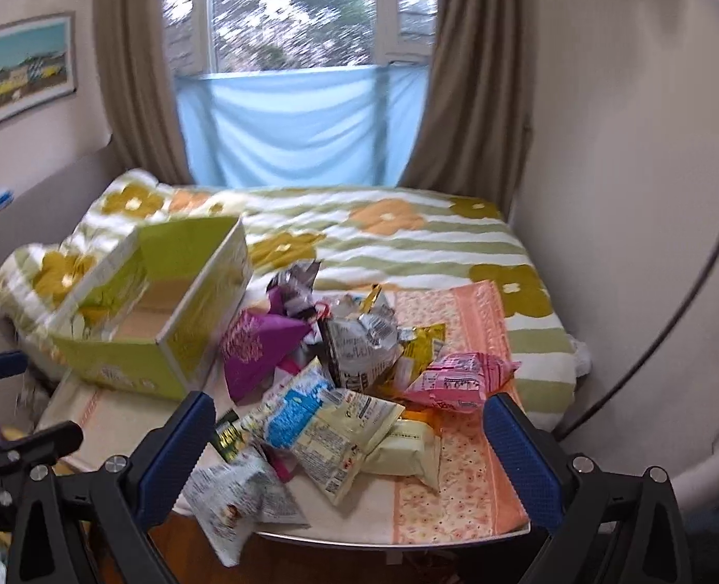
So how much further back is the point at [394, 135] than the point at [358, 211], then?
roughly 292 millimeters
distance from camera to the point at [500, 195]?
roughly 1299 millimeters
Straight-line distance, the point at [471, 445] to the point at [274, 166]?
roughly 1506 millimeters
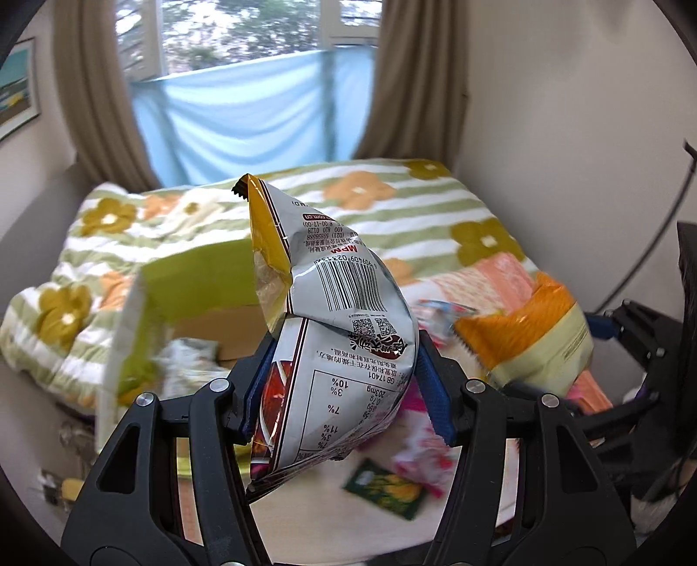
So how much further back is the point at [403, 143] than the point at [311, 326], then?
roughly 1172 millimeters
distance from camera to the point at [390, 304]?
roughly 98 millimeters
Straight-line distance, the point at [282, 134] to the point at [454, 242]?
roughly 998 millimeters
